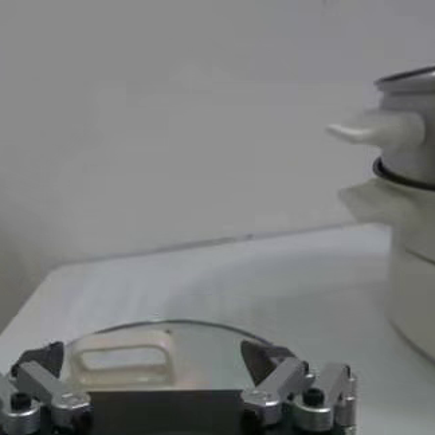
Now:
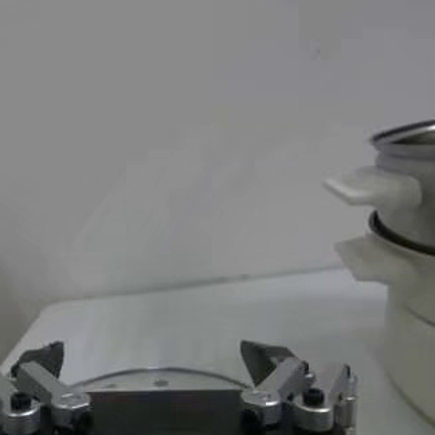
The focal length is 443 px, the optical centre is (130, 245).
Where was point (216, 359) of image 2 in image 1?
[222, 313]
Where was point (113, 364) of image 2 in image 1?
[118, 319]
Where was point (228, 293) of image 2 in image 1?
[233, 252]
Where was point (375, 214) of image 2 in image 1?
[379, 160]
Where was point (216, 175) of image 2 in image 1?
[221, 134]
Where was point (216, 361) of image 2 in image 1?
[222, 315]
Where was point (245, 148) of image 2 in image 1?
[249, 106]
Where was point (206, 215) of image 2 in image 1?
[210, 175]
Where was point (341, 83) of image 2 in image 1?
[349, 36]
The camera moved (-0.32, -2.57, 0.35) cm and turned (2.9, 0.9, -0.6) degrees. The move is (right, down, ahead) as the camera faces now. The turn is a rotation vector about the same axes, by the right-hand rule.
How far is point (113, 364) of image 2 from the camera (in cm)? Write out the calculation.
Match in image 1: (118, 319)
Lens distortion: small
Without the rotation = (118, 319) rotated by (-2.9, -0.9, 0.6) degrees = (110, 342)
Disparity in y = 342 - 364 = -22 px
Pixels from centre = 342 - 245 = 97 px
Depth = (focal length * move down - pixels from centre * move ahead) / disparity = (443 * (-2.57) - 97 * 0.35) / (-22) = (-1138.51 - 33.95) / (-22) = -1172.46 / (-22) = 53.3 cm
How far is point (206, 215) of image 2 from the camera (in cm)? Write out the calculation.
Match in image 1: (210, 175)
Lens distortion: small
Without the rotation = (210, 175) rotated by (-2.9, -0.9, 0.6) degrees = (203, 199)
Disparity in y = 199 - 215 = -16 px
Pixels from centre = 199 - 245 = -46 px
Depth = (focal length * move down - pixels from centre * move ahead) / disparity = (443 * (-2.57) - (-46) * 0.35) / (-16) = (-1138.51 - (-16.1)) / (-16) = -1122.41 / (-16) = 70.2 cm
